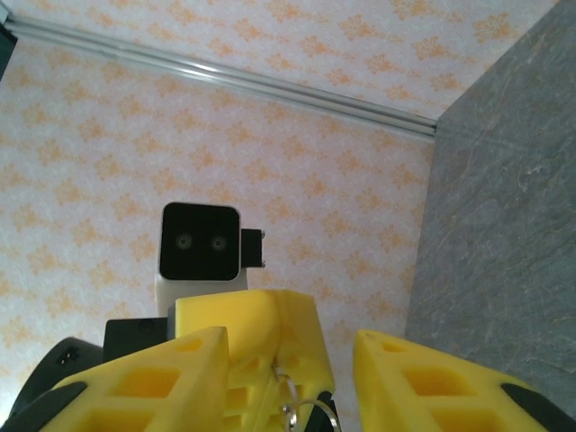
Taking depth into account, what's the distance between the spot at (385, 130) and the key near (289, 389), in millimetres? 754 millimeters
Taking depth into account, what's the distance between the spot at (228, 257) and the spot at (532, 378), in millimetres? 317 millimeters
Taking depth into account, what's the distance between the spot at (319, 202) and the spot at (440, 117), in millimetres? 300 millimeters
Taking depth into account, what's the distance between the spot at (301, 139) and the spot at (40, 289), in millimetres? 611 millimeters
Which lies at the greater depth: the key near (289, 389) or the spot at (440, 117)? The spot at (440, 117)
How far away does the spot at (228, 257) sit from the point where this was shot, in millimetres? 190 millimeters
Which is further off, the spot at (532, 378) or the spot at (301, 139)? The spot at (301, 139)
